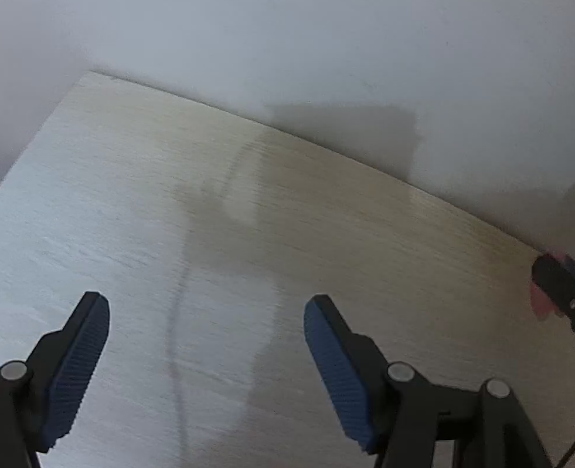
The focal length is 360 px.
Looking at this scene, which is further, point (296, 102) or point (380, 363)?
point (296, 102)

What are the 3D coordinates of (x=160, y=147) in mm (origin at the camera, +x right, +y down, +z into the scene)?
(-98, -68, 263)

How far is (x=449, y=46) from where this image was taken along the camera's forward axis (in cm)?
19.3

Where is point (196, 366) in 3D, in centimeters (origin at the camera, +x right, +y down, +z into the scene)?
(-5.4, 8.5, 21.3)

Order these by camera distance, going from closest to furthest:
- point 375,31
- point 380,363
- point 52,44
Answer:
point 380,363 < point 375,31 < point 52,44

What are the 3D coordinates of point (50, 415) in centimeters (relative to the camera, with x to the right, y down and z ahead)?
(-4.9, 4.2, 5.9)

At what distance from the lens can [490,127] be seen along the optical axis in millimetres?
239

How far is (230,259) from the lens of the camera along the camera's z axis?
0.246 meters

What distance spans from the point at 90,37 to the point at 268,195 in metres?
0.208

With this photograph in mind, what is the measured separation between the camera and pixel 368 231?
0.277m

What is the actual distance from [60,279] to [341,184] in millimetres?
224

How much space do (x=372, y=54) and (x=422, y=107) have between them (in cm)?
5.7

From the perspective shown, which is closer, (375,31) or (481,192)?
(375,31)

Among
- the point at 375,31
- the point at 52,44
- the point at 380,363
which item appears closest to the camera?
the point at 380,363

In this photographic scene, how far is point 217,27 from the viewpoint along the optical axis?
8.77 inches

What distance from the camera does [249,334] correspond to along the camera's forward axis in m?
0.230

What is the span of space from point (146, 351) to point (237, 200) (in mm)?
125

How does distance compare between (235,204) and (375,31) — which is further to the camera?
(235,204)

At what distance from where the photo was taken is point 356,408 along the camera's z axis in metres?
0.081

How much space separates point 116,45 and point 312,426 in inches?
13.10

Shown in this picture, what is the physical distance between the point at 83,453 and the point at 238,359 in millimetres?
122

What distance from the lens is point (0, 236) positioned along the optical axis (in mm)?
204

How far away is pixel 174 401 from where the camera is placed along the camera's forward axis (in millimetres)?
202
